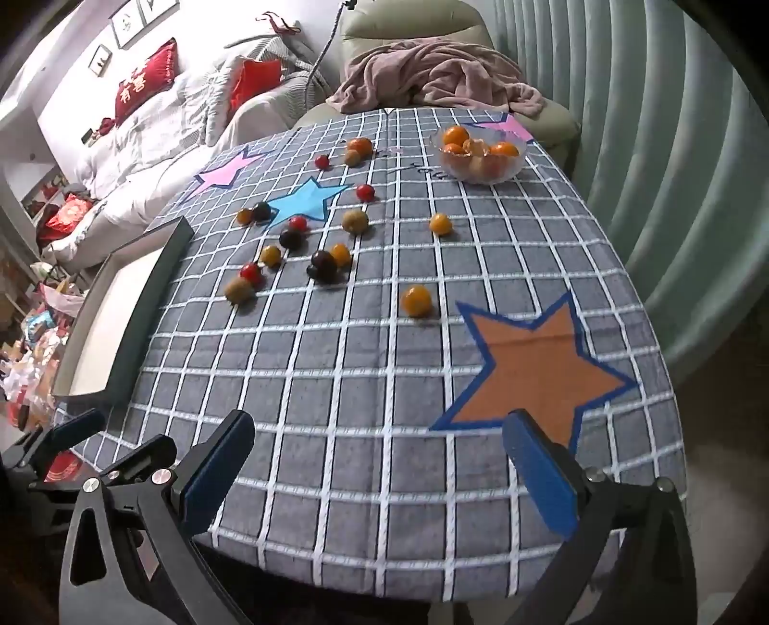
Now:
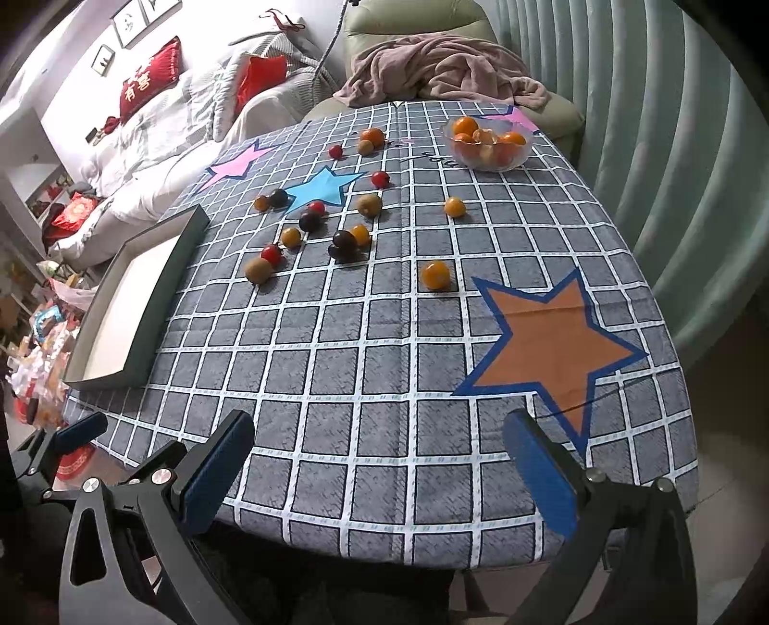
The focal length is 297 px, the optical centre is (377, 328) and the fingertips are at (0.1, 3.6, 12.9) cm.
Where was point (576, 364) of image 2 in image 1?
[562, 396]
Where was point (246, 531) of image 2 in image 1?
[223, 555]
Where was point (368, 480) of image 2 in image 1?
[340, 514]
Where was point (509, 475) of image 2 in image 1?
[485, 514]
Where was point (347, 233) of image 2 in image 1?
[326, 254]
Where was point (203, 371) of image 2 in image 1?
[182, 393]
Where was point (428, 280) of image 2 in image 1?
[408, 306]
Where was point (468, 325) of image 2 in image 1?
[449, 355]
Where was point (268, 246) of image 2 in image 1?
[248, 264]
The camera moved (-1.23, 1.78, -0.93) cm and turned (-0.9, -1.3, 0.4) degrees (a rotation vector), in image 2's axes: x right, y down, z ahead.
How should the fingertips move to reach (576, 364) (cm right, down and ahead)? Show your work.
In image 1: (562, 396)
Lens distortion: too large to triangulate
Depth by eye: about 17.8 cm
Right of the camera: about 14.3 cm
Down from the camera: about 2.5 cm
From the fingertips = (right, down, depth) - fingertips = (14.3, 2.5, 17.8) - (0.1, 3.6, 12.9) = (14.2, -1.1, 4.9) cm
Would the fingertips close on that exact spot? no
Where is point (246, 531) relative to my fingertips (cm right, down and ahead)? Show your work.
In image 1: (223, 555)
Lens distortion: too large to triangulate
Depth by eye: about 15.6 cm
Right of the camera: about -9.2 cm
Down from the camera: about 14.1 cm
From the fingertips = (right, down, depth) - fingertips = (-9.2, 14.1, 15.6) - (0.1, 3.6, 12.9) = (-9.3, 10.5, 2.7) cm
Would the fingertips close on that exact spot? no
